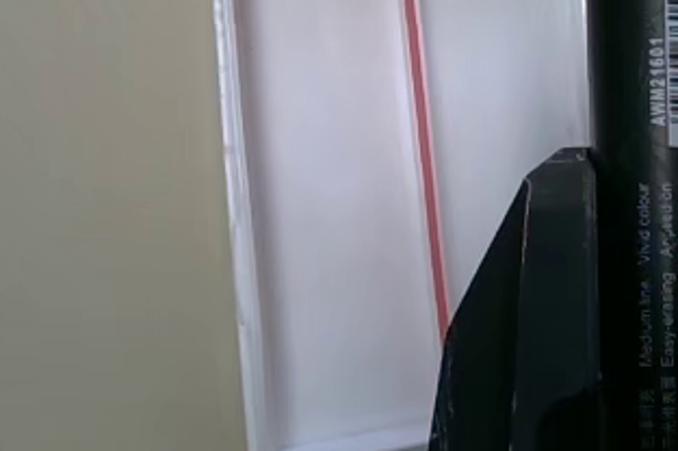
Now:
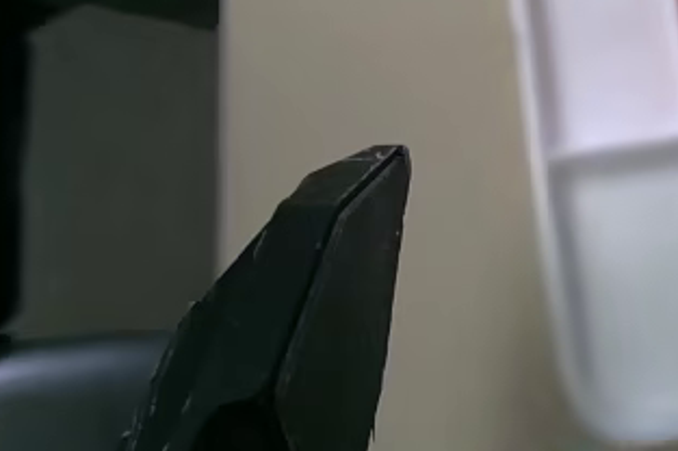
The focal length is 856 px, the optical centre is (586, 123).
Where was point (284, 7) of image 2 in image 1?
out of view
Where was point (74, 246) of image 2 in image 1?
out of view
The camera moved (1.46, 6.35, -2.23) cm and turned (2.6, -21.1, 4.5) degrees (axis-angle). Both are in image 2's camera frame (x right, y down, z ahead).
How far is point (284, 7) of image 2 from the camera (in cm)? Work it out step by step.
Same point in image 1: out of view, so can't triangulate
Depth ~ 20.5 cm
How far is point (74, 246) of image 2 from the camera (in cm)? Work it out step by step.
Same point in image 1: out of view, so can't triangulate
Depth ~ 95.7 cm
